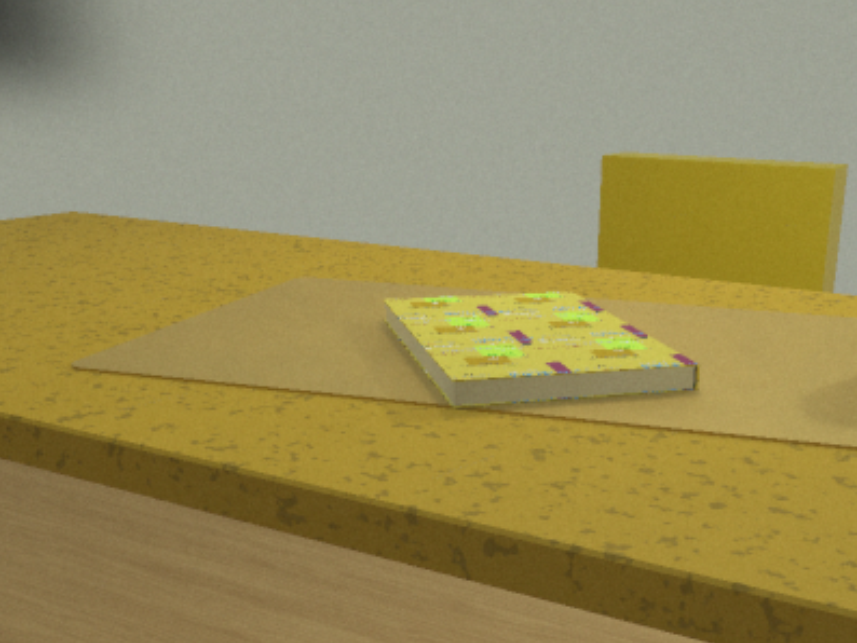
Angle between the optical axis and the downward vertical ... 77°
